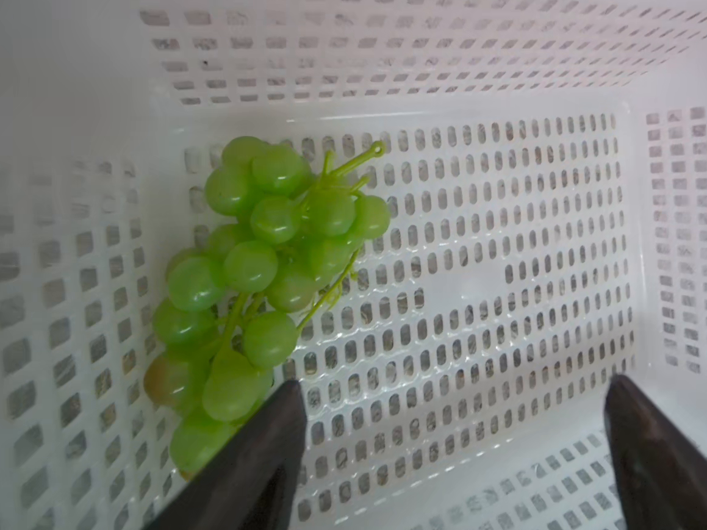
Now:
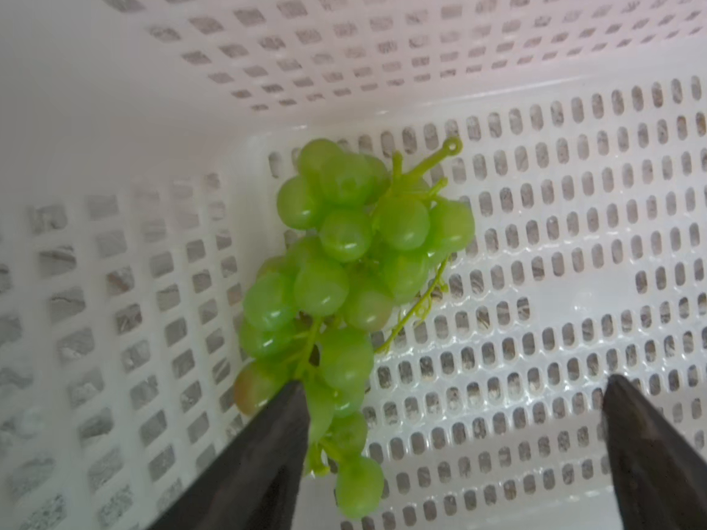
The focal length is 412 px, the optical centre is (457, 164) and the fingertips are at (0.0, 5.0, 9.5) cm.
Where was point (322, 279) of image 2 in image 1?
[254, 257]
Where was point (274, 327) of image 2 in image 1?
[202, 306]
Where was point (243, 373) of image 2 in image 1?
[156, 362]
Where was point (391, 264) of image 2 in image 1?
[316, 249]
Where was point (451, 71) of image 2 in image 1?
[353, 92]
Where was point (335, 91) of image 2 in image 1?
[251, 94]
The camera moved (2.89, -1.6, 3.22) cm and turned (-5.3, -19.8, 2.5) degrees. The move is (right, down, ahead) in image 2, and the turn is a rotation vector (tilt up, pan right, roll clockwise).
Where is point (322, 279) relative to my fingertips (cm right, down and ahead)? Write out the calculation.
In image 1: (254, 257)
Lens distortion: small
With the camera's turn undone = (254, 257) rotated by (5.3, 19.8, -2.5) degrees = (415, 215)
Disparity in x = 415 - 322 = 93 px
Pixels from centre = 415 - 457 = -42 px
Depth = (focal length * move right - pixels from centre * move ahead) / disparity = (412 * 2.89 - (-42) * 3.22) / 93 = (1190.68 - (-135.24)) / 93 = 1325.92 / 93 = 14.3 cm
Right of the camera: about -4.6 cm
Down from the camera: about 3.7 cm
Offset = (right, down, depth) - fingertips = (-4.6, 3.7, 14.3) - (0.0, 5.0, 9.5) = (-4.6, -1.3, 4.8) cm
Would the fingertips close on that exact spot? no
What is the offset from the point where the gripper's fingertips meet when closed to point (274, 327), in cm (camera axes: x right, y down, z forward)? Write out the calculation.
In image 1: (202, 306)
Lens distortion: small
With the camera's turn undone = (202, 306) rotated by (5.3, 19.8, -2.5) degrees = (378, 256)
Disparity in x = 378 - 274 = 104 px
Pixels from centre = 378 - 457 = -79 px
Depth = (focal length * move right - pixels from centre * move ahead) / disparity = (412 * 2.89 - (-79) * 3.22) / 104 = (1190.68 - (-254.38)) / 104 = 1445.06 / 104 = 13.9 cm
Right of the camera: about -6.1 cm
Down from the camera: about 5.1 cm
Offset = (right, down, depth) - fingertips = (-6.1, 5.1, 13.9) - (0.0, 5.0, 9.5) = (-6.1, 0.1, 4.4) cm
Would the fingertips close on that exact spot? no
